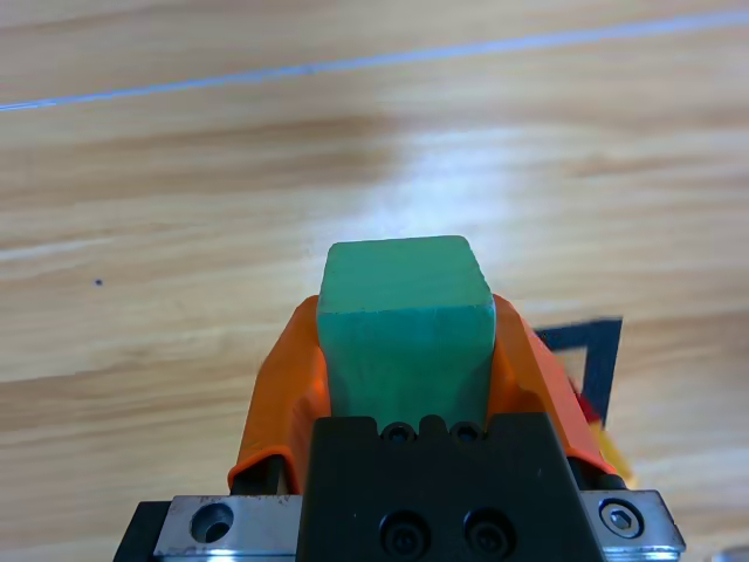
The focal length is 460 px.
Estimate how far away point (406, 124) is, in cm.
21.9
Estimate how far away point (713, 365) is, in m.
0.30
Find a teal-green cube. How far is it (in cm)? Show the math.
Pixel: (404, 333)
Endpoints: (318, 337), (496, 331)
Apparent size = √((496 − 318)² + (337 − 331)²) = 178 px
True size ≈ 4.2 cm
Distance = focal length × true size ÷ apparent size = 460 × 4.2 ÷ 178 = 10.9 cm
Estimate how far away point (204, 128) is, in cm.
21.4
